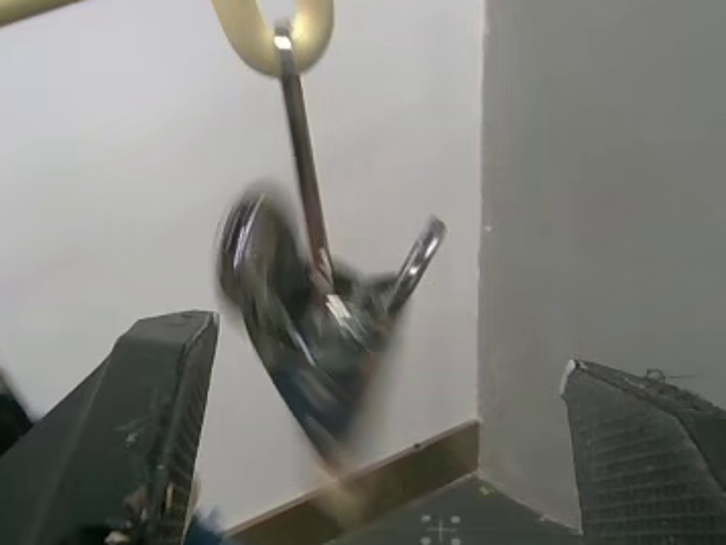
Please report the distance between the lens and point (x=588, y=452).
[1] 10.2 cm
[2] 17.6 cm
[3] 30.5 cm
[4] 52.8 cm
[1]
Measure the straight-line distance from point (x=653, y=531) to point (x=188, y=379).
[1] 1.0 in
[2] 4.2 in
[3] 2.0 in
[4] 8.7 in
[3]
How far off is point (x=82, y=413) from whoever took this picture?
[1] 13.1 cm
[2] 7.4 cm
[2]
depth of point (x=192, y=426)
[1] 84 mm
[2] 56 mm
[1]
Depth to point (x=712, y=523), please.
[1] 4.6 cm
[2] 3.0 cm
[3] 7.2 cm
[3]
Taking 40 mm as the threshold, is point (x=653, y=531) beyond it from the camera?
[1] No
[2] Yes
[2]
